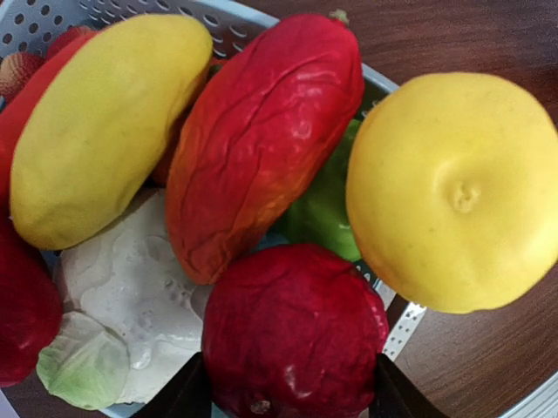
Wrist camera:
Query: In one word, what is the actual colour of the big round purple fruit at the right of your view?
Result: Yellow
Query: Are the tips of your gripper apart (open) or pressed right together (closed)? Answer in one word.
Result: Open
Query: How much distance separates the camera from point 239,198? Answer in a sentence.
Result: The camera sees point 239,198 at a depth of 9.2cm.
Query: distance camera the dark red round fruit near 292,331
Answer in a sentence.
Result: Looking through the camera, the dark red round fruit near 292,331 is about 7.4cm away.
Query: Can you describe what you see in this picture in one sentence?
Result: Fruit and vegetables that look artificial are piled in and around a pale grey perforated basket on a dark wooden surface, with a dark red round one between my black gripper fingers.
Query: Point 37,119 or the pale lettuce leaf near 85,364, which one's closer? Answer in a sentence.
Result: Of the pale lettuce leaf near 85,364 and point 37,119, the camera is closer to point 37,119.
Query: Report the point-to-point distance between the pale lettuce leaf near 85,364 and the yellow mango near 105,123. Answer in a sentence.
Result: The real-world distance between the pale lettuce leaf near 85,364 and the yellow mango near 105,123 is approximately 10.6cm.
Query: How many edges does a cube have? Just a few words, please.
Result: It has twelve edges.
